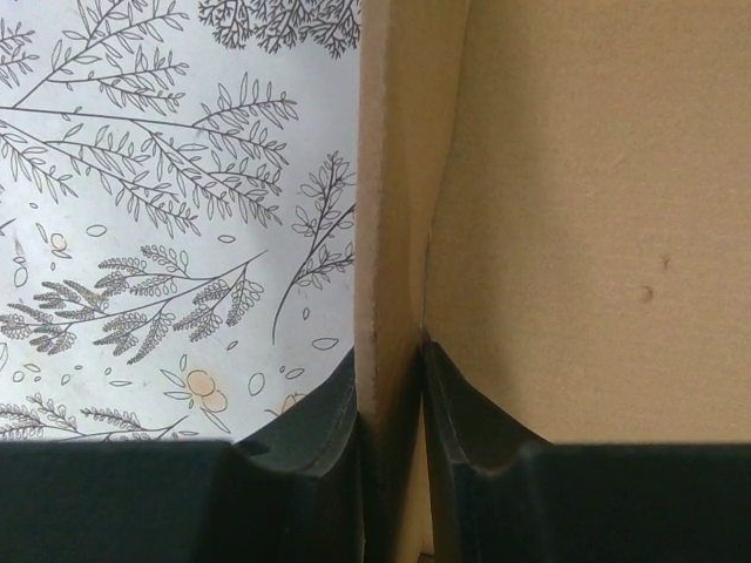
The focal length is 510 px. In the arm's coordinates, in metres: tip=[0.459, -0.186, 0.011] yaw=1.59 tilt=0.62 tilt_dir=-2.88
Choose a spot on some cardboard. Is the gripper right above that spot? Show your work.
Cardboard: at (668, 263)
Where the gripper would land: (404, 345)
Offset right in the picture: about 0.070 m
Offset up in the picture: about 0.030 m
Picture right, in the arm's axes = (cos(yaw), sin(yaw)) = (cos(1.59), sin(1.59)) = (-0.019, 1.000)
Picture up, in the arm's axes = (-sin(yaw), cos(yaw)) = (-1.000, -0.019)
Move = offset right * picture right + offset up * picture up = 0.070 * (-0.019, 1.000) + 0.030 * (-1.000, -0.019) = (-0.031, 0.069) m
Goal = tip + move = (0.459, -0.186) + (-0.031, 0.069) = (0.428, -0.117) m
Distance to move = sqrt((-0.031)^2 + 0.069^2) = 0.076 m
Lined up (within 0.02 m)? 0.076 >= 0.02, so no
